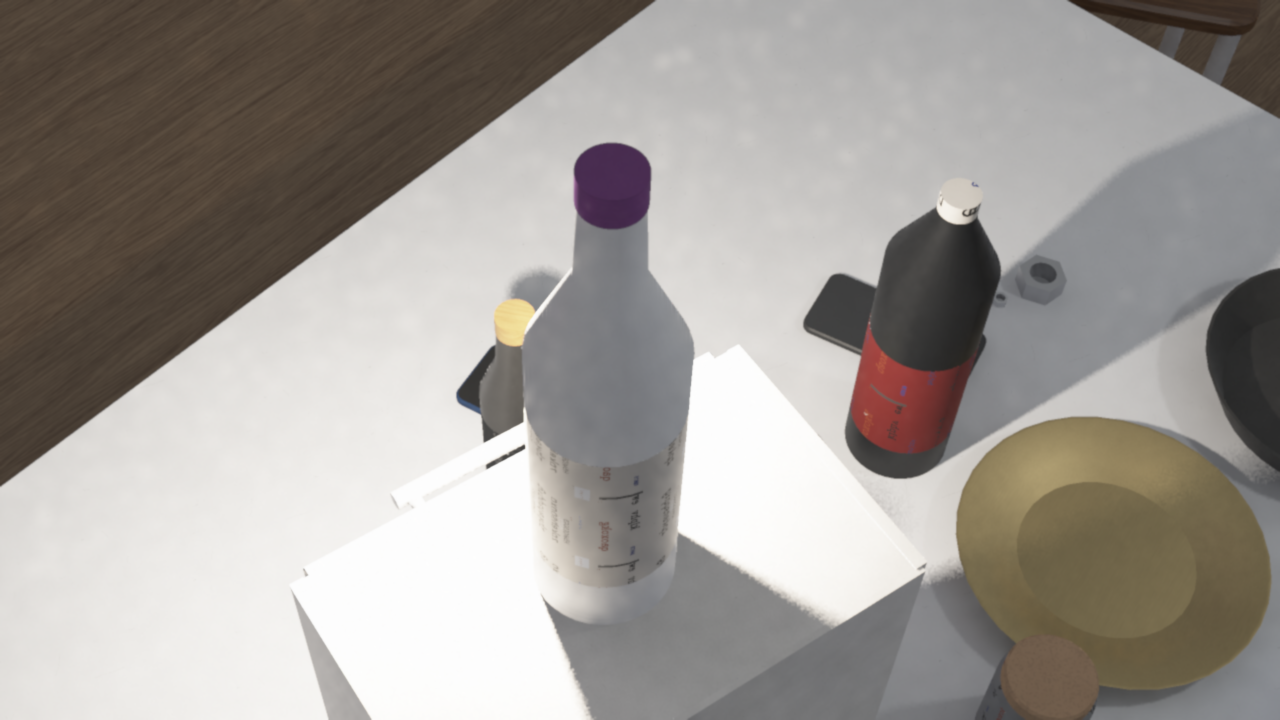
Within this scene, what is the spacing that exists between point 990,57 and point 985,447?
0.487 m

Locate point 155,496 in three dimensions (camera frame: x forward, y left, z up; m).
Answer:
(1.388, 0.401, -0.113)

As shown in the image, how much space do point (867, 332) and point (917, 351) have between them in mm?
64

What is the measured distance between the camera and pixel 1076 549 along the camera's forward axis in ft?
4.524

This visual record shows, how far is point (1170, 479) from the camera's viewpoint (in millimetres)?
1413

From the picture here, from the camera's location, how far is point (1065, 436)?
4.685ft

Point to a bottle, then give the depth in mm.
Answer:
(923,336), 1261 mm

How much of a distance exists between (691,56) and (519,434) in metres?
0.828

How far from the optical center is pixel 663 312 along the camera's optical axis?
2.313 feet

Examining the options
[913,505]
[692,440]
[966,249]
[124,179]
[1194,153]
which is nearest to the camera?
[692,440]

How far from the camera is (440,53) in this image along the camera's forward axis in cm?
283.2

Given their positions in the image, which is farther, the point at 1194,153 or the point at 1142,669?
the point at 1194,153

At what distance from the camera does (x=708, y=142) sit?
164.5cm

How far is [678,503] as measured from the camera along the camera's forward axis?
0.813m

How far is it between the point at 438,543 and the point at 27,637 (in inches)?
22.60

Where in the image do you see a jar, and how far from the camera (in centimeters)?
(1042, 682), 119.6 centimeters

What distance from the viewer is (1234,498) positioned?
1.391 meters

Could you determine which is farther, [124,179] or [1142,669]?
[124,179]

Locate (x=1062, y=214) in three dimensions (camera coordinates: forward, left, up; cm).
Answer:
(160.3, -40.4, 13.9)
